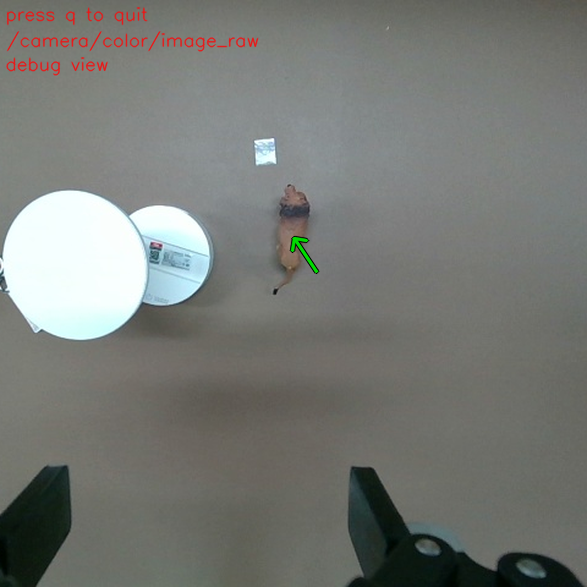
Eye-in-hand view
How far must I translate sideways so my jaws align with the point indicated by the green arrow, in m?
0.069 meters right
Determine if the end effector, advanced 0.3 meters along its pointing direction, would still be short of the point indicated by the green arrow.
yes
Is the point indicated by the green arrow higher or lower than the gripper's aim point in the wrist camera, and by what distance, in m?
0.098 meters up
